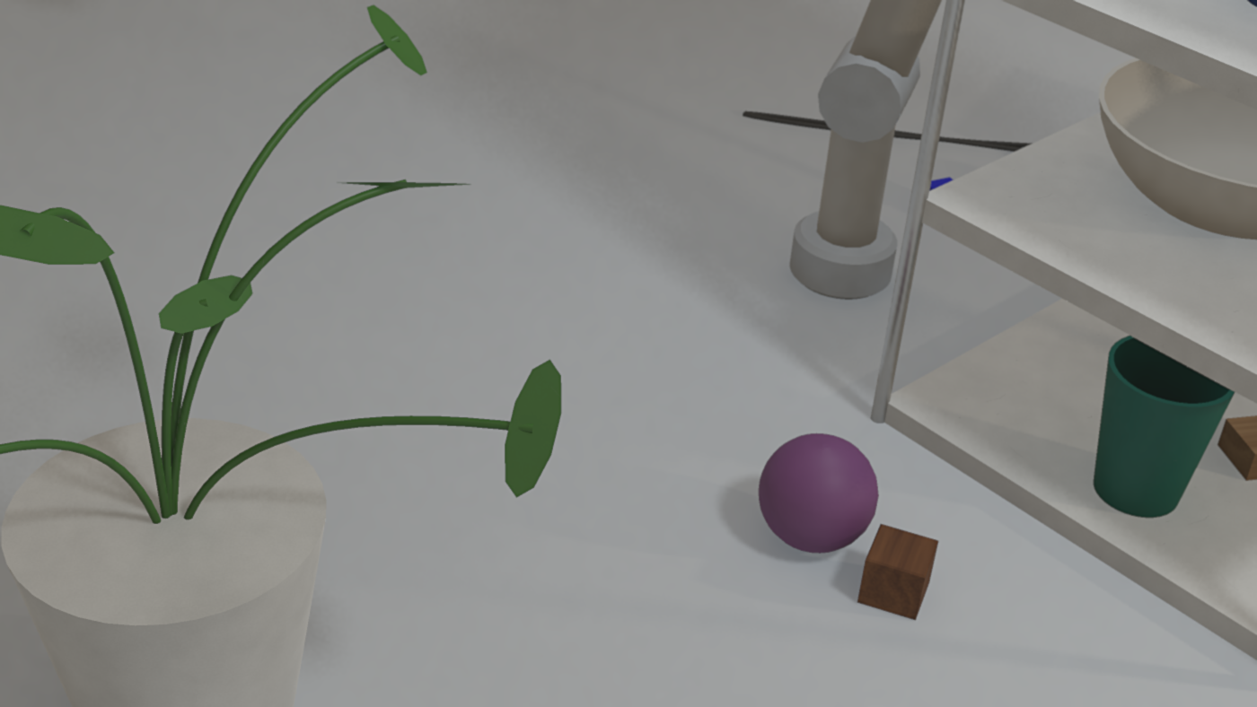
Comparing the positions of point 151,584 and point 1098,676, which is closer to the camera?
point 151,584

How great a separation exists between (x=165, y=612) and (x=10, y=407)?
364 mm

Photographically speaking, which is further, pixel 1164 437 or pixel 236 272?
pixel 236 272

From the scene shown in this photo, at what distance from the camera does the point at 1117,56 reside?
153.6 centimetres

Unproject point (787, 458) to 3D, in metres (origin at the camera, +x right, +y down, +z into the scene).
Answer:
(0.087, 0.058, 0.937)

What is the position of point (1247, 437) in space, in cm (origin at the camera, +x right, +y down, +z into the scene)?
(36.8, 5.0, 102.0)

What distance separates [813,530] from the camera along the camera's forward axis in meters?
0.929

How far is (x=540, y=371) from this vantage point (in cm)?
71.2

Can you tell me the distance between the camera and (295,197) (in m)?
1.247

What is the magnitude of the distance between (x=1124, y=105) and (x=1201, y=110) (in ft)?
0.192

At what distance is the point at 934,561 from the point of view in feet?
3.080

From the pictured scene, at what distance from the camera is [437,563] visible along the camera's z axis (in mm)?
938

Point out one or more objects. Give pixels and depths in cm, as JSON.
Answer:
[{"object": "cup", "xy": [1153, 429], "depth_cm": 94.1}]

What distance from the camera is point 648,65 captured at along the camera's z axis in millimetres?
1462

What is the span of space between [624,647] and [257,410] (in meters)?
0.291

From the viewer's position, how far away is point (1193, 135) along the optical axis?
1.031 metres

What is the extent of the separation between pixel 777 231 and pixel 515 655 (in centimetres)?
46.9

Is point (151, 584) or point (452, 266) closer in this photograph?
point (151, 584)
